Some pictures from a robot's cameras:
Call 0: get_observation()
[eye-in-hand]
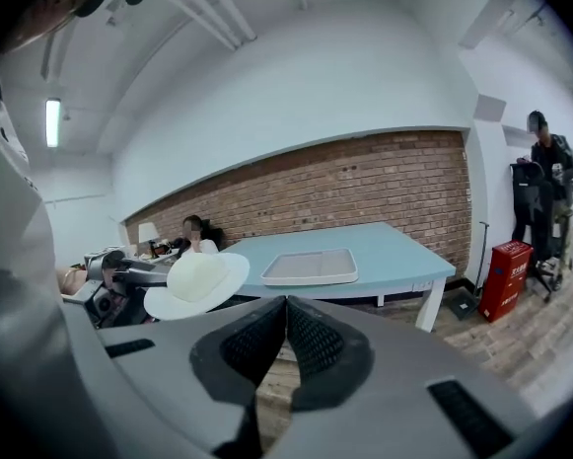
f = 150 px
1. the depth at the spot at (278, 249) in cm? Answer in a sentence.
Seen from the camera, the spot at (278, 249) lies at a depth of 87.9 cm.
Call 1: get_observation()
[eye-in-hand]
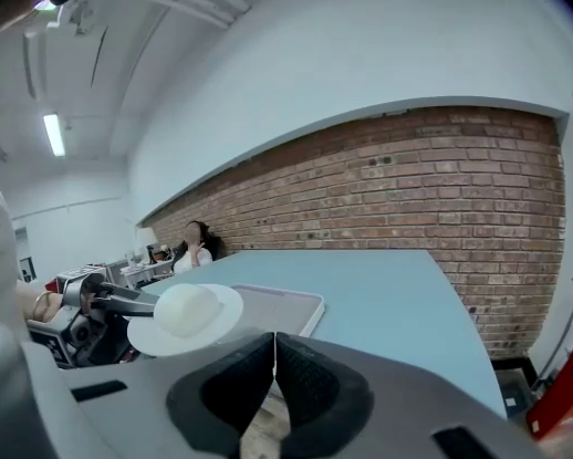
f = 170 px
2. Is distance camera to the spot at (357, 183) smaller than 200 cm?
yes
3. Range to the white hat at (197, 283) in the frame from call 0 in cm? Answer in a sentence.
Along the camera's viewing axis, the white hat at (197, 283) in the frame from call 0 is 16.6 cm out.
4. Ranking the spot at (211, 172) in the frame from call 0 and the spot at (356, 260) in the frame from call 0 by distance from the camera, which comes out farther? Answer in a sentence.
Comparing the spot at (356, 260) in the frame from call 0 and the spot at (211, 172) in the frame from call 0, the more distant object is the spot at (211, 172) in the frame from call 0.
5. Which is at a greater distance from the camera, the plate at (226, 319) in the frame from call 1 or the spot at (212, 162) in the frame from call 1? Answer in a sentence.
Given the plate at (226, 319) in the frame from call 1 and the spot at (212, 162) in the frame from call 1, the farther one from the lens is the spot at (212, 162) in the frame from call 1.
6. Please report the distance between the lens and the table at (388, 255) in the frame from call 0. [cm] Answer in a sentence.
The camera sees the table at (388, 255) in the frame from call 0 at a depth of 51.0 cm.
